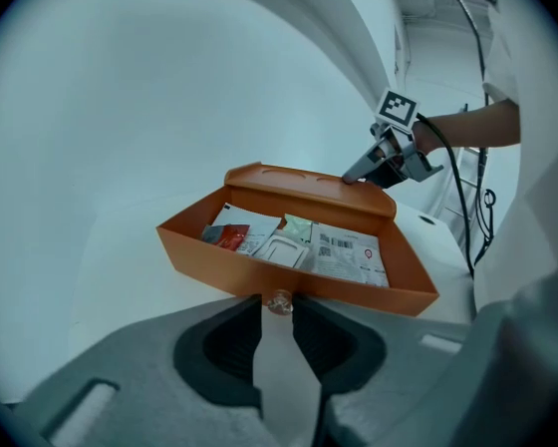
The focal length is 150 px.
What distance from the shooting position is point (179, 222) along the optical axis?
0.14 m

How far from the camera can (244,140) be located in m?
0.38

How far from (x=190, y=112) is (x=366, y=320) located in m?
0.41

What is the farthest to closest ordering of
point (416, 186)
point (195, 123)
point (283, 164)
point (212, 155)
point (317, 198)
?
point (416, 186), point (283, 164), point (212, 155), point (195, 123), point (317, 198)

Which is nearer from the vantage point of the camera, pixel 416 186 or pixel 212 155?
pixel 212 155

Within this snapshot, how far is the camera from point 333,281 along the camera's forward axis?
0.346 feet

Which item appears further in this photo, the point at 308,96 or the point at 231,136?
the point at 308,96

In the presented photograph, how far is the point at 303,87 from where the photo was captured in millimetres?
426

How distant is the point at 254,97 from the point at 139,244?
16.84 inches

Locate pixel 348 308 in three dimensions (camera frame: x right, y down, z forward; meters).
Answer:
(0.038, 0.046, 0.071)

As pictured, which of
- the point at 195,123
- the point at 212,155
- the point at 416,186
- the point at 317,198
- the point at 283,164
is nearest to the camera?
the point at 317,198

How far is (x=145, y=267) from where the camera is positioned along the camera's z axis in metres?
0.14

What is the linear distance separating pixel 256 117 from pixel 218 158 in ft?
0.53

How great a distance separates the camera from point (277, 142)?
0.47 metres

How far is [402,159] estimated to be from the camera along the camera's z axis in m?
0.21

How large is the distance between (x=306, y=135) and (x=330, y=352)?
659 millimetres

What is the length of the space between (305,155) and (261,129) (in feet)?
0.88

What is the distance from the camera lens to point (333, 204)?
0.648 ft

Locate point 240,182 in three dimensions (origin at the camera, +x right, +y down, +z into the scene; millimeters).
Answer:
(-57, -62, 216)

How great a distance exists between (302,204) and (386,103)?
0.725 feet

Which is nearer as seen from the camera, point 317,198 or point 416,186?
point 317,198

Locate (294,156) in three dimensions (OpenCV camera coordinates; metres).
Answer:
(0.061, -0.266, 0.563)

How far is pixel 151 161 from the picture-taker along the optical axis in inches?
9.51
